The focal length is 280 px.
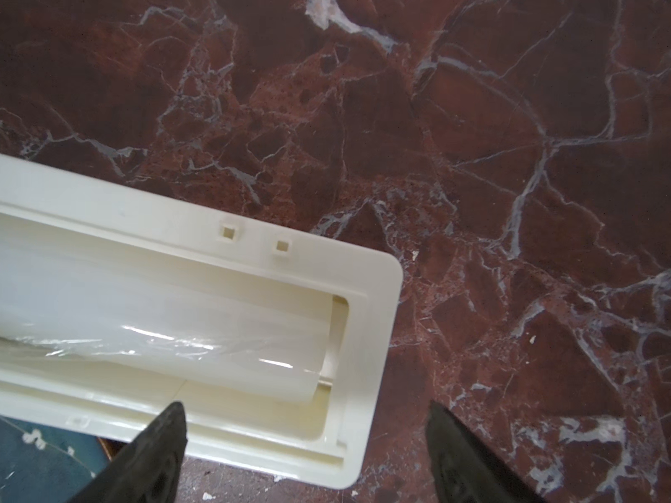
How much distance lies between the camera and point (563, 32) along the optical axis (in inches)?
8.69

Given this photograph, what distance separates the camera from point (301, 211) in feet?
0.618

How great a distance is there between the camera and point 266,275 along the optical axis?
0.360 ft

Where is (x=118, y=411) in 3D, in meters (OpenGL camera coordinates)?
(-0.085, -0.059, -0.101)

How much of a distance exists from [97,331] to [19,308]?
3.2 centimetres

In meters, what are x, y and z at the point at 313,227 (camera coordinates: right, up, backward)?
(-0.016, 0.015, -0.190)

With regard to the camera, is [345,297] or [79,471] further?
[79,471]

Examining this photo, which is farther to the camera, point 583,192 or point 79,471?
point 583,192

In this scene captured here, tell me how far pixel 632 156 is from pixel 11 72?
0.424m

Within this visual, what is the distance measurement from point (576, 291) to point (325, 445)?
0.213 meters

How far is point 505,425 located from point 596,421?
69 millimetres

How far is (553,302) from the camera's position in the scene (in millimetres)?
222

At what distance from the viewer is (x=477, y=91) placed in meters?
0.210

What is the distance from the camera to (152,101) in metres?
0.170

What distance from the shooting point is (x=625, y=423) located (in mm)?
232

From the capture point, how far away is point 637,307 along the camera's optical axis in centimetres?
23.3

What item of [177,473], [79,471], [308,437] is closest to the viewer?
[177,473]
